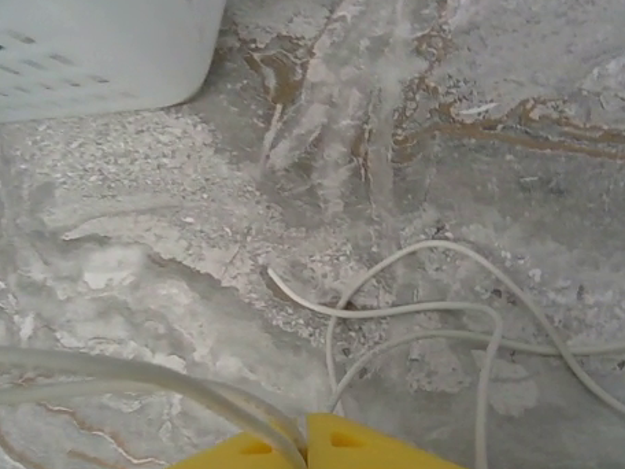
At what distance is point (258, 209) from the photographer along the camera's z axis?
0.540 ft

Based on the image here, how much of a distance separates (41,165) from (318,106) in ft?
0.371

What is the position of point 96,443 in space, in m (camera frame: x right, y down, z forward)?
(-0.063, 0.061, 0.153)

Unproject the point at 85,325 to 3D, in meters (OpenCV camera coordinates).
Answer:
(-0.073, 0.029, 0.170)

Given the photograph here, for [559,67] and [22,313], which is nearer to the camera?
[559,67]

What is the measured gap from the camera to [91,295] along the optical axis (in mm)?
173

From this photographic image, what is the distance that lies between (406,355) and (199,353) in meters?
0.059

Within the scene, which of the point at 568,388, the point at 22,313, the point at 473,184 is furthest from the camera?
the point at 22,313

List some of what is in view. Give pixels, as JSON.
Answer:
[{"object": "pale cable", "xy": [443, 322]}]

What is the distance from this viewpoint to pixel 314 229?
0.510 feet

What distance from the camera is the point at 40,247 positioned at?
0.189 meters

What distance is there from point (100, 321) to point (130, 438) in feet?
0.127

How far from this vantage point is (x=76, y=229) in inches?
7.33

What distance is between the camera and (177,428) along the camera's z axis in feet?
0.481

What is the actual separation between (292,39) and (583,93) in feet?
0.309

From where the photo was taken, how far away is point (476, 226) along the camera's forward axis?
14.1 cm

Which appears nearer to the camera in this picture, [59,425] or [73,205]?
[59,425]

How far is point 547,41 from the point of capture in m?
0.154
